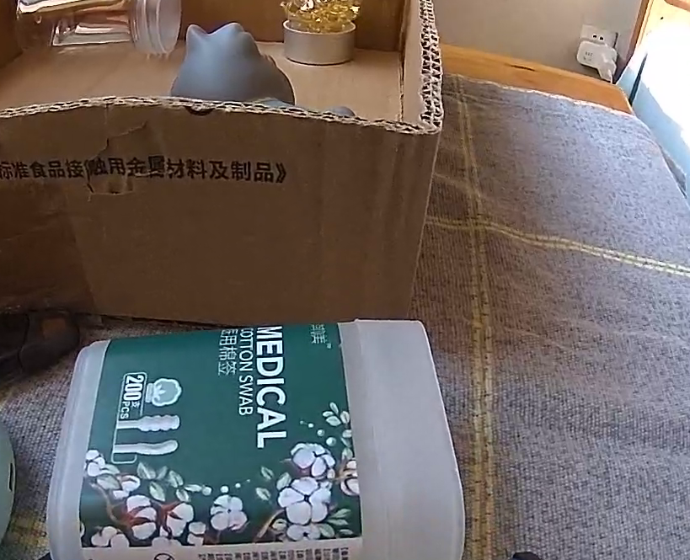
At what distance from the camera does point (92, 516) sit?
106 mm

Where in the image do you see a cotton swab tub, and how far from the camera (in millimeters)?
(256, 464), 116 millimeters

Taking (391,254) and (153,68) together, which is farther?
(153,68)

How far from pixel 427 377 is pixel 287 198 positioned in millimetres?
58

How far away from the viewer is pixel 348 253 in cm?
16.9

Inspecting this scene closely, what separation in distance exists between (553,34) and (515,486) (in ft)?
4.544

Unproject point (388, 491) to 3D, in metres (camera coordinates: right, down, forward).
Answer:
(0.009, 0.039, 0.113)

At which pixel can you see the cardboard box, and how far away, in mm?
(121, 210), 163 mm

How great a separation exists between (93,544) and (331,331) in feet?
0.230

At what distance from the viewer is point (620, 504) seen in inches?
6.35

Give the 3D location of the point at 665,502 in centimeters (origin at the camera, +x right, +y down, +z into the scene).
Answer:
(9.8, 6.2, 16.3)

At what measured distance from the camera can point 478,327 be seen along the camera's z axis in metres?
0.209

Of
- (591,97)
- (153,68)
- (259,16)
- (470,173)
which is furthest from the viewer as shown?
(591,97)

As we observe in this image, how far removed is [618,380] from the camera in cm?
19.8

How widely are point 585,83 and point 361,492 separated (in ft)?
1.253

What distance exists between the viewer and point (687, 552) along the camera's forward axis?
0.494ft

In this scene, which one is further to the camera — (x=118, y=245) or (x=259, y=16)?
(x=259, y=16)

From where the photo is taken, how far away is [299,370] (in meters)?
0.134

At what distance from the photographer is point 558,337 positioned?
0.685 feet
